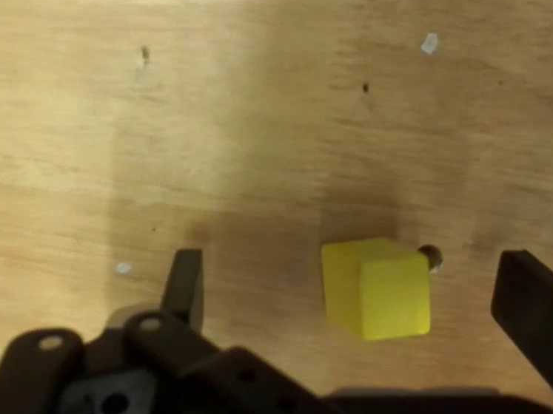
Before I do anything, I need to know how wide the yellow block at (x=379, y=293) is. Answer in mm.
Close to 34 mm.
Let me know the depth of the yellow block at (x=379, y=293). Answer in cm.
That's 16.3 cm.
